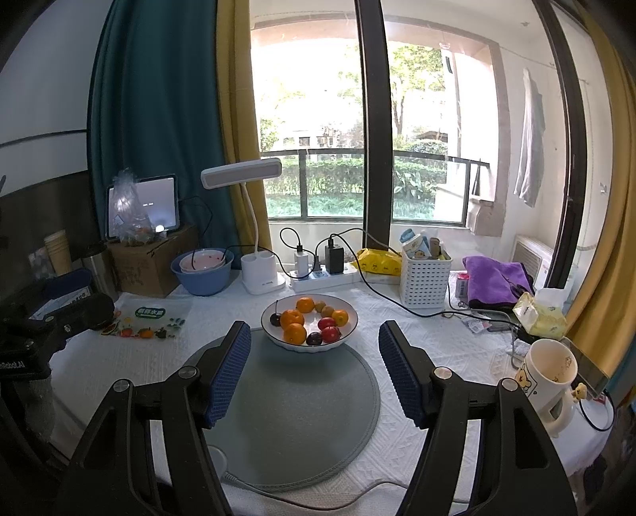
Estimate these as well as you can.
Prompt: Quick one: depth of the pink bowl at pixel (202,258)?
Response: approximately 61.0cm

Prompt: Report the depth value at the white bowl at pixel (350,330).
Response: approximately 41.3cm

Prompt: Distance from the white basket at pixel (423,278) to the pink bowl at pixel (202,258)?
Response: approximately 54.4cm

Prompt: how far apart pixel (464,212) and pixel (362,425)
Response: approximately 216.4cm

Prompt: Which of the round grey mat at pixel (290,413) and the white basket at pixel (423,278) is at the front, depth-wise?
Response: the round grey mat

Prompt: Which is the far one, the power strip at pixel (322,278) or the fruit-print bag at pixel (149,324)?
Response: the power strip

